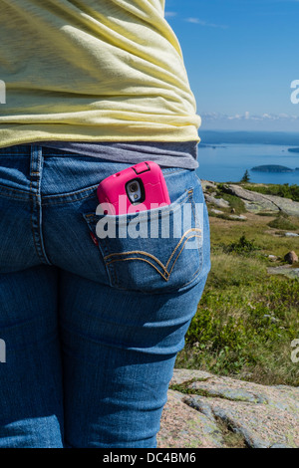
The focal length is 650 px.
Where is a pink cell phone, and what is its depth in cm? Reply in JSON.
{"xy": [134, 189], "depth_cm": 76.3}
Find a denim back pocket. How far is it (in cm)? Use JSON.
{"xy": [151, 246], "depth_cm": 76.2}
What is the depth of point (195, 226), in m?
0.819
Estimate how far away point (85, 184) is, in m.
0.751
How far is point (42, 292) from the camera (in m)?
0.837
